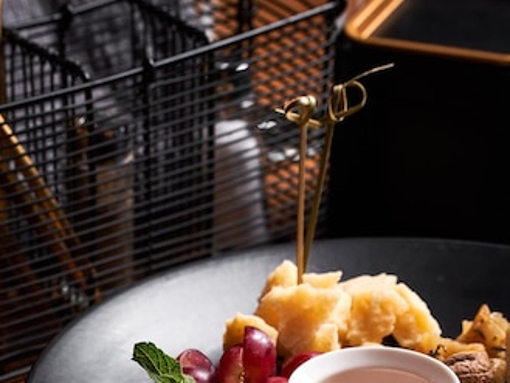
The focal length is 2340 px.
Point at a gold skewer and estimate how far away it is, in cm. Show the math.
Location: (329, 121)
Opposite edges: (298, 276), (337, 84)
Span in pixels = √((337 - 298)² + (276 - 84)²) = 196 px
Actual span ≈ 9.1 cm
Depth = focal length · actual span / span in pixels = 2340 · 9.1 / 196 = 108.6 cm
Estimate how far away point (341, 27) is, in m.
1.254
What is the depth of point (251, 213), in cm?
127.2
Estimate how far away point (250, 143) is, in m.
1.263
